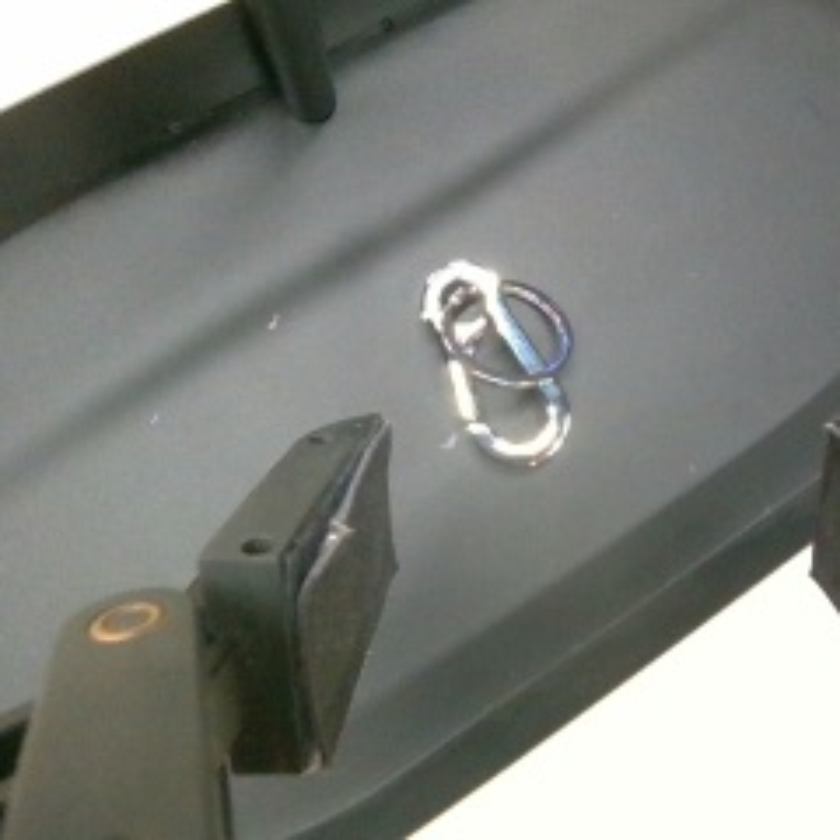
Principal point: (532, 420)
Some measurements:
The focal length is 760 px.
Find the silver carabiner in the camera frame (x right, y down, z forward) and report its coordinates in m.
(-0.016, -0.031, 0.178)

